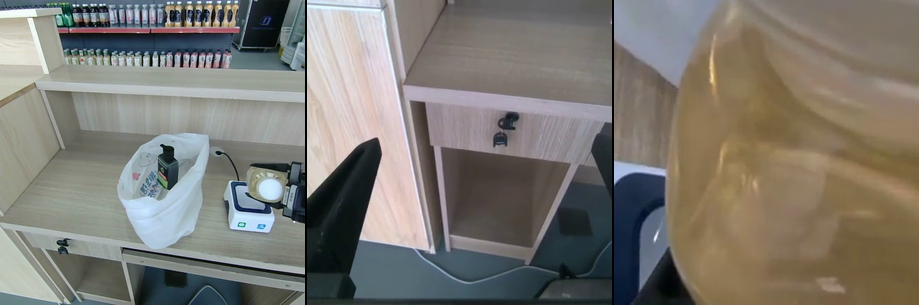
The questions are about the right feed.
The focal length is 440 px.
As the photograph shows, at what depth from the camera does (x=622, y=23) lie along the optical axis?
226mm

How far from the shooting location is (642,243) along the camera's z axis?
158 millimetres

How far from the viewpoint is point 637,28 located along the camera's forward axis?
228 mm

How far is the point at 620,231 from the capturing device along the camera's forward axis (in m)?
0.15

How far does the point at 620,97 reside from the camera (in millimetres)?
230

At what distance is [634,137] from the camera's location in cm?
22.8
